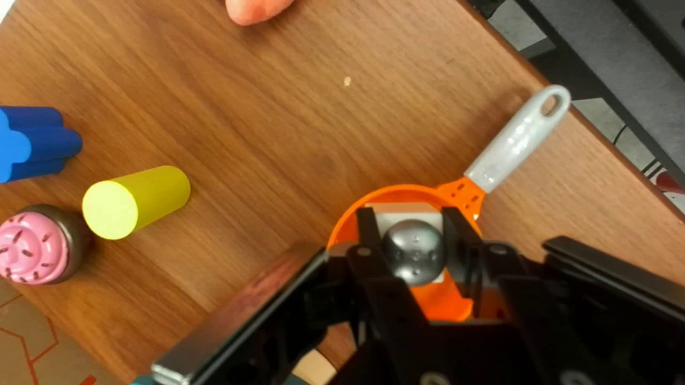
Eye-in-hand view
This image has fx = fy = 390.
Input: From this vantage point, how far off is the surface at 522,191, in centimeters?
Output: Approximately 23.5 cm
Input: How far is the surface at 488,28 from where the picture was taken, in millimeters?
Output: Approximately 221 mm
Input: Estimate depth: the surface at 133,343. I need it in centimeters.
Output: Approximately 28.2 cm
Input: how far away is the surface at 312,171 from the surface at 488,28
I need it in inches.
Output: Approximately 5.1 in
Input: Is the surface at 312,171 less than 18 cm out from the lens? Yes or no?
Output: No
